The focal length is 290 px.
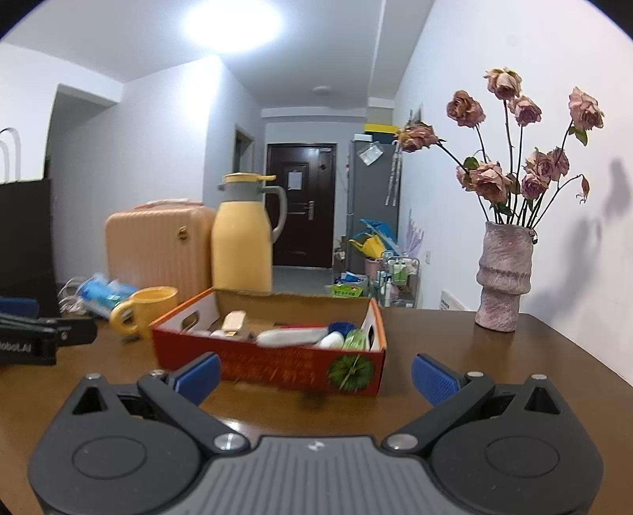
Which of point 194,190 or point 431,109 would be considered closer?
point 431,109

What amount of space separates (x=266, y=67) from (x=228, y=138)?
1008 millimetres

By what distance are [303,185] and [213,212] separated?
425.2 centimetres

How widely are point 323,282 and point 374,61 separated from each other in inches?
115.90

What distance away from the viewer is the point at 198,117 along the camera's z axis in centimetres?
248.3

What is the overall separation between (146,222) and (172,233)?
3.14 inches

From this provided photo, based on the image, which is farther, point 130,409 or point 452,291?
point 452,291

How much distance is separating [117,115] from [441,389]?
4.032 m

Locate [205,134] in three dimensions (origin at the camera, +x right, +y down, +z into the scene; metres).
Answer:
(-1.129, -1.515, 2.529)

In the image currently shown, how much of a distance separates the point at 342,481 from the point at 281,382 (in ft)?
1.113

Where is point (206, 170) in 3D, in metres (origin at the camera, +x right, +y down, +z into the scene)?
(-1.131, -1.171, 2.697)

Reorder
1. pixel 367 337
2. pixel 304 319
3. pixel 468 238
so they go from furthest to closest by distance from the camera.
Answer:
pixel 468 238
pixel 304 319
pixel 367 337

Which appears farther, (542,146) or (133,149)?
(133,149)

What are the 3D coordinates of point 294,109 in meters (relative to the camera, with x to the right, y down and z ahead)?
(-0.367, -2.867, 4.164)

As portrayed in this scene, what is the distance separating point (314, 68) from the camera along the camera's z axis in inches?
110.22

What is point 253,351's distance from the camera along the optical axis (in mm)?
356

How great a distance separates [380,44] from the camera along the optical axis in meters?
1.958

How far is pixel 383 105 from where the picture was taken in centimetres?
326.9

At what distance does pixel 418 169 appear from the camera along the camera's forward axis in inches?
86.41

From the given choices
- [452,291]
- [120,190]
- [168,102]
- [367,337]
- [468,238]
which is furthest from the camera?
[120,190]

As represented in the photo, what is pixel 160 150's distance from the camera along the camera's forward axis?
8.466 feet

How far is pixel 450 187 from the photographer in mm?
1494

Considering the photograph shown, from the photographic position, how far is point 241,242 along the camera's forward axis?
23.85 inches
